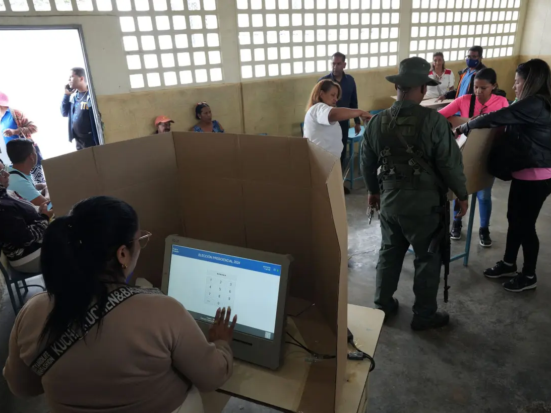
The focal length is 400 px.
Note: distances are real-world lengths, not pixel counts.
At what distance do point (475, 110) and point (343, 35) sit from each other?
106 inches

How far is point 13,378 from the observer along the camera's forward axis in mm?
978

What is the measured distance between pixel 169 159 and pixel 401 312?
1766 millimetres

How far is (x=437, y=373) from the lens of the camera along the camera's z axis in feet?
6.61

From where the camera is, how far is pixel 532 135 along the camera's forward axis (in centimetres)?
224

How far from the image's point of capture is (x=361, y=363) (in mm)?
1196

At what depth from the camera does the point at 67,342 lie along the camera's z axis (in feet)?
2.75

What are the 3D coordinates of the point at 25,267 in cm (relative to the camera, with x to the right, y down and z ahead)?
(-148, 36, 238)

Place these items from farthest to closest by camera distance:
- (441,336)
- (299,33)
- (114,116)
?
1. (299,33)
2. (114,116)
3. (441,336)

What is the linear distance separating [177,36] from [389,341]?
3443 mm

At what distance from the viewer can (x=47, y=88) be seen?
6.01 meters

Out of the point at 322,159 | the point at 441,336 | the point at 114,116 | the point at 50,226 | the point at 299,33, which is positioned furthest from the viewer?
the point at 299,33

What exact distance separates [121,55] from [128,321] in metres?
3.53

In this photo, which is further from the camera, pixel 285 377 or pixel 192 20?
pixel 192 20

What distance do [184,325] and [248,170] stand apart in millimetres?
623

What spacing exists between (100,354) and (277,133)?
4330mm

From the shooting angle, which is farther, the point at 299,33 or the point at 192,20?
the point at 299,33

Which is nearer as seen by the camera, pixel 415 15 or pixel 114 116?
pixel 114 116

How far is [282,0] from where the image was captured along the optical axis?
177 inches

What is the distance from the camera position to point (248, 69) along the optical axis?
4553 millimetres

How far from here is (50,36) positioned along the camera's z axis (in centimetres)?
543

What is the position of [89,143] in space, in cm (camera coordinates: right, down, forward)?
(-187, -63, 404)

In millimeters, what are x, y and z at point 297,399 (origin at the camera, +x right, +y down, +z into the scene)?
(62, 535, 1097)
